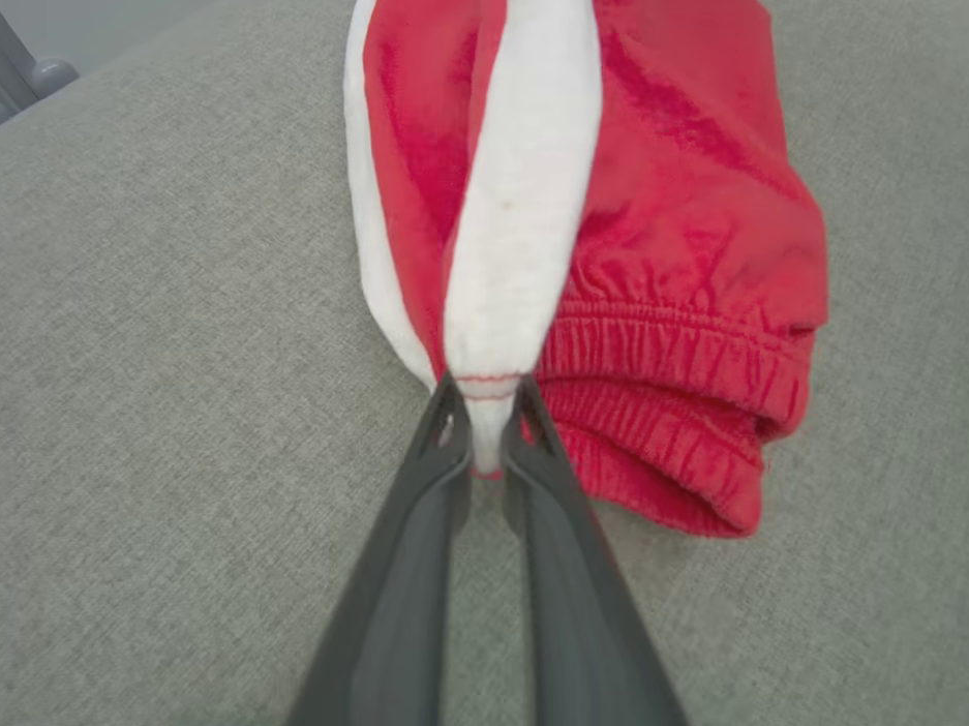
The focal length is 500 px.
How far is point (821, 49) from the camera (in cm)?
25.6
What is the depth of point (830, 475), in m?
0.154
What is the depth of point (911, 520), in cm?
15.2
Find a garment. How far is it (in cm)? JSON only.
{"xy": [624, 301], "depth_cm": 11.8}
